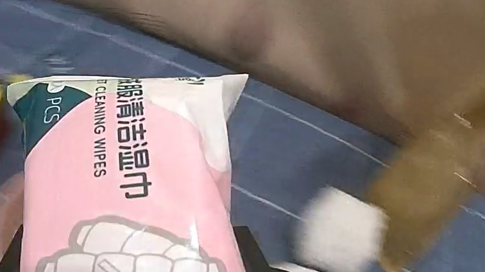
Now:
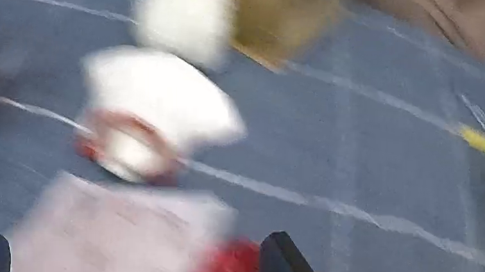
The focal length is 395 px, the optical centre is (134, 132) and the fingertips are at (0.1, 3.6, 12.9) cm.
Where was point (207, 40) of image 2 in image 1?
[356, 259]
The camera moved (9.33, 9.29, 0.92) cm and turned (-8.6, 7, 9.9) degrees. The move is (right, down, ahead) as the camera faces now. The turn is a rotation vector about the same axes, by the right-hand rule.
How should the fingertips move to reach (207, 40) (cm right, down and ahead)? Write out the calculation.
In image 1: (356, 259)
Lens distortion: too large to triangulate
Depth ≈ 26.7 cm
Right of the camera ≈ 5.1 cm
Down from the camera ≈ -6.5 cm
Offset = (right, down, depth) - fingertips = (5.1, -6.5, 26.7) - (0.1, 3.6, 12.9) = (5.0, -10.1, 13.8) cm
Would the fingertips close on that exact spot? no
